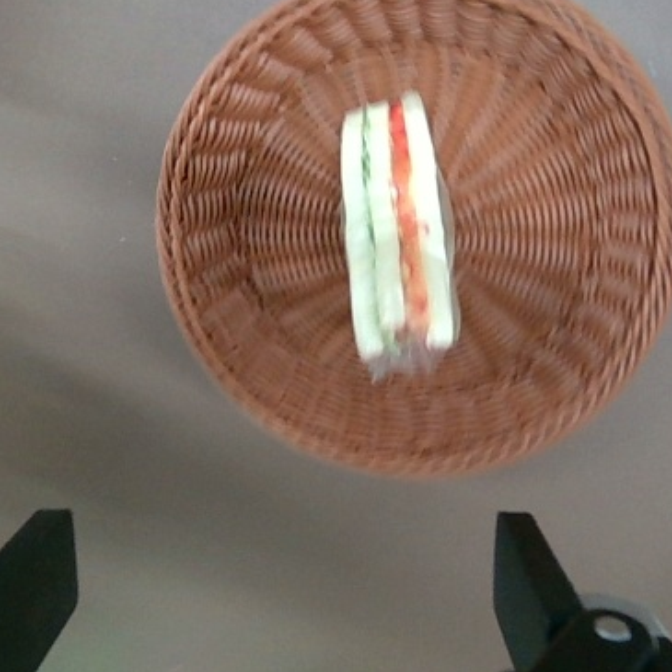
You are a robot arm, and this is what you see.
How wide is the basket from the gripper's point of view?
Options: 29 cm | 13 cm | 19 cm
29 cm
What is the depth value of the basket?
Options: 58 cm | 29 cm | 41 cm | 81 cm
41 cm
depth from camera for the sandwich
Options: 35 cm | 61 cm
35 cm
